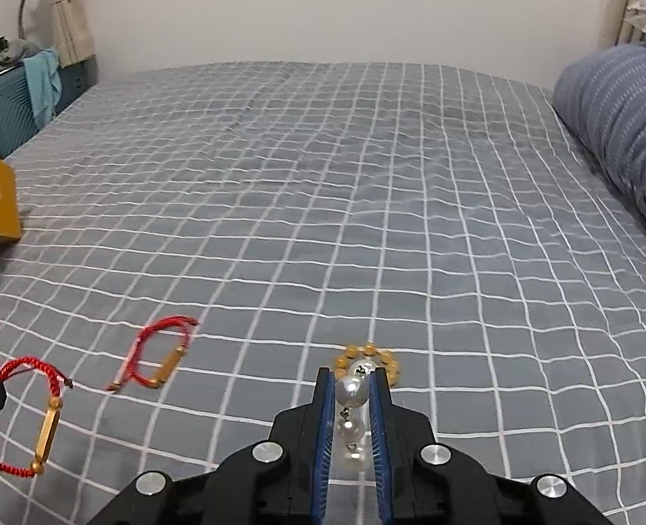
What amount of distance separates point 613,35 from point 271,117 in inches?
37.31

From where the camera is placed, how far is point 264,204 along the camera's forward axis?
0.489 m

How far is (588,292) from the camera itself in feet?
1.114

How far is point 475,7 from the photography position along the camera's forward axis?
31.49 inches

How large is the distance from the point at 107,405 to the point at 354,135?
60.1 cm

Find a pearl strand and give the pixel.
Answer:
(350, 428)

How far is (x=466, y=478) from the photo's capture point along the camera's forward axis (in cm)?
6.1

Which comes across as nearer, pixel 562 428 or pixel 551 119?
pixel 562 428

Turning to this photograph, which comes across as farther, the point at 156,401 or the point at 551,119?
the point at 551,119

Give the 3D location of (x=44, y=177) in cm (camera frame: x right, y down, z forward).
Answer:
(-61.2, -19.5, 64.1)

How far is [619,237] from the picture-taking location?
1.412 ft

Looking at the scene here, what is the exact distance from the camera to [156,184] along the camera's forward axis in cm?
55.7

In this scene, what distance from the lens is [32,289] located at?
354 millimetres

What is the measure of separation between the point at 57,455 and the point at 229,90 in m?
0.888

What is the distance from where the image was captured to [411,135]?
68.6 cm

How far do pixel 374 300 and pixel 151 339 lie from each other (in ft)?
0.675

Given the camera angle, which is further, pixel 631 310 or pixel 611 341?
pixel 631 310

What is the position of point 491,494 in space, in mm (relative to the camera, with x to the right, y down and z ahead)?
(31, 43, 55)
